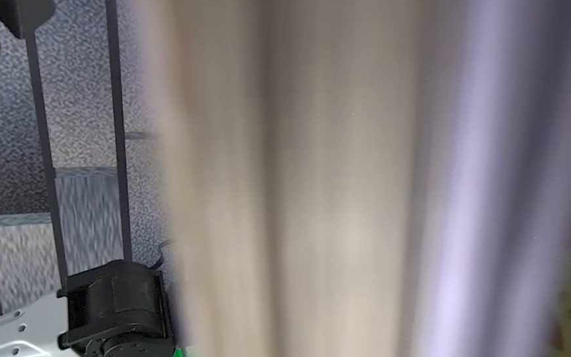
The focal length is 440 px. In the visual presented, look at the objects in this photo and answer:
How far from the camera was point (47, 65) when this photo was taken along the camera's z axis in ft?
2.053

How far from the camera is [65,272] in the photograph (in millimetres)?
727

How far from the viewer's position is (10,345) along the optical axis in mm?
367

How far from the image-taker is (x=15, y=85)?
0.622m

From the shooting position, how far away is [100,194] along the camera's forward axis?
0.706 m

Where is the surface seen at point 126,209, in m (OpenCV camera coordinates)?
(-0.245, 0.051, 0.727)

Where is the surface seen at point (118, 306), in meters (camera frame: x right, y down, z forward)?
(-0.139, 0.104, 0.384)

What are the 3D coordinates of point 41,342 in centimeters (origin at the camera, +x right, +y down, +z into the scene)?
(-19.3, 12.5, 36.5)

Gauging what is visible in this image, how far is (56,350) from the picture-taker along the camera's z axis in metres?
0.365

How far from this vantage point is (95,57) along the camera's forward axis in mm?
643

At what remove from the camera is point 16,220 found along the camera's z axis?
0.677 metres

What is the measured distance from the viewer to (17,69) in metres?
0.617

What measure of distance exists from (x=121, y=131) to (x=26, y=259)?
0.766 ft
